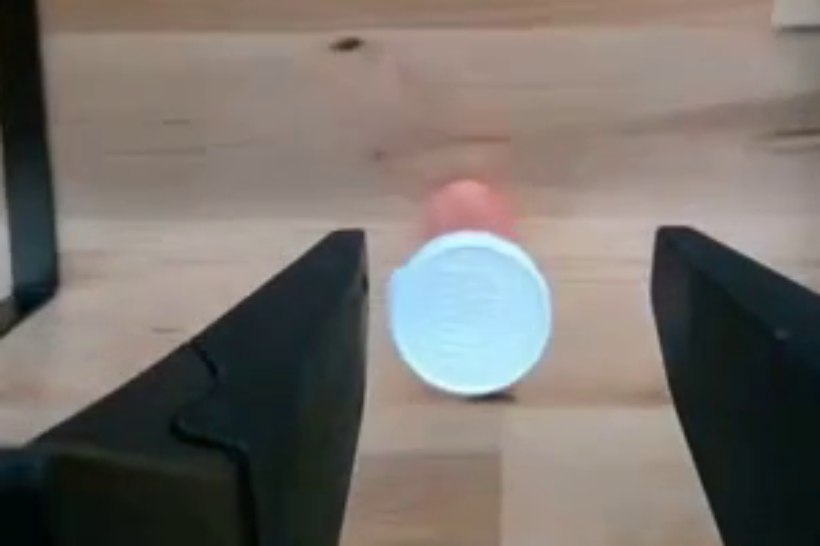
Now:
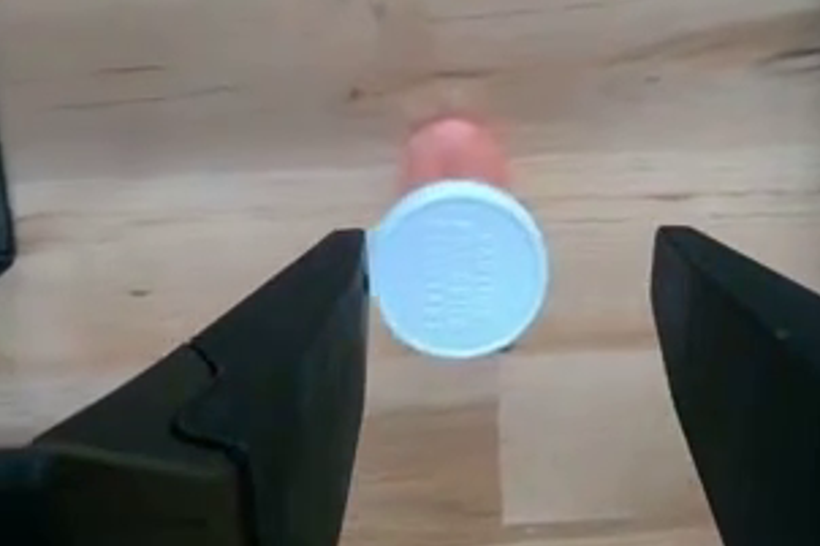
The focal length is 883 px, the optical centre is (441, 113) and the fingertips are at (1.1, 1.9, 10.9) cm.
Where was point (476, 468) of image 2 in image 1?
[479, 517]
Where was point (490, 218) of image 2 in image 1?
[500, 266]
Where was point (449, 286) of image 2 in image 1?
[461, 327]
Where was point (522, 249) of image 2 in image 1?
[529, 296]
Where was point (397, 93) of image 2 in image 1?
[419, 154]
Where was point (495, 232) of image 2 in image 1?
[505, 279]
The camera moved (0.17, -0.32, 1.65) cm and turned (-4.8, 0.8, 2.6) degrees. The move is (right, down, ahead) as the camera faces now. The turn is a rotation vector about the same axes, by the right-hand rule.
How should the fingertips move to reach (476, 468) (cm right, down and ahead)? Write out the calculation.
Same point in image 1: (479, 517)
Lens distortion: small
Corrected for the turn = (479, 517) rotated by (4.8, -0.8, -2.6) degrees = (482, 429)
Shift in y = 429 - 468 = -39 px
Pixels from centre = 429 - 113 = 316 px
Depth = (focal length × move down - pixels from centre × move ahead) / shift = (883 × (-0.32) - 316 × 1.65) / (-39) = (-282.56 - 521.4) / (-39) = -803.96 / (-39) = 20.6 cm
Right of the camera = (x - centre x) × depth / focal length = (476 - 441) × 20.6 / 883 = 0.8 cm
Down from the camera = (y - centre y) × depth / focal length = (468 - 113) × 20.6 / 883 = 8.3 cm
From the fingertips = (right, down, depth) - fingertips = (0.8, 8.3, 20.6) - (1.1, 1.9, 10.9) = (-0.3, 6.4, 9.7) cm
Would the fingertips close on that exact spot? no
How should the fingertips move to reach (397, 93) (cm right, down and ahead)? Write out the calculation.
Same point in image 1: (419, 154)
Lens distortion: small
Corrected for the turn = (419, 154) rotated by (4.8, -0.8, -2.6) degrees = (407, 81)
Shift in y = 81 - 93 = -12 px
Pixels from centre = 81 - 113 = -32 px
Depth = (focal length × move down - pixels from centre × move ahead) / shift = (883 × (-0.32) - (-32) × 1.65) / (-12) = (-282.56 - (-52.8)) / (-12) = -229.76 / (-12) = 19.1 cm
Right of the camera = (x - centre x) × depth / focal length = (397 - 441) × 19.1 / 883 = -1.0 cm
Down from the camera = (y - centre y) × depth / focal length = (93 - 113) × 19.1 / 883 = -0.4 cm
From the fingertips = (right, down, depth) - fingertips = (-1.0, -0.4, 19.1) - (1.1, 1.9, 10.9) = (-2.1, -2.3, 8.2) cm
Would the fingertips close on that exact spot? no
